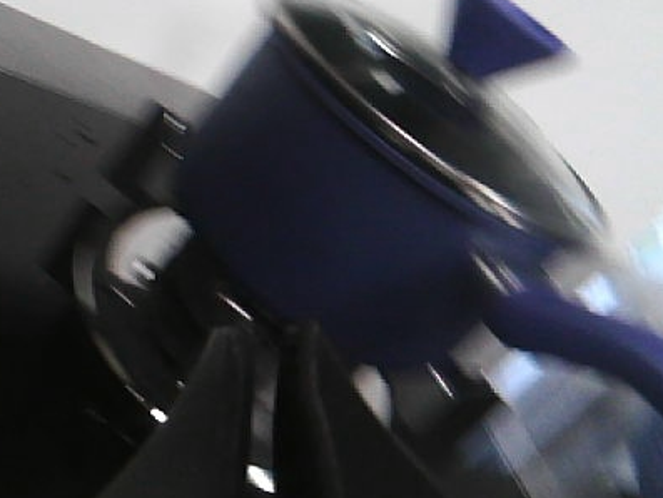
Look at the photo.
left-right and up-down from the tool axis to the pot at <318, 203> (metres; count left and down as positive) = -0.02, 0.04
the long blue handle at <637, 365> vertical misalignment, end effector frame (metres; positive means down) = 0.06
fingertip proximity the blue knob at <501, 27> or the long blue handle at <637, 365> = long blue handle
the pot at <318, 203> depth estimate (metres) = 0.28
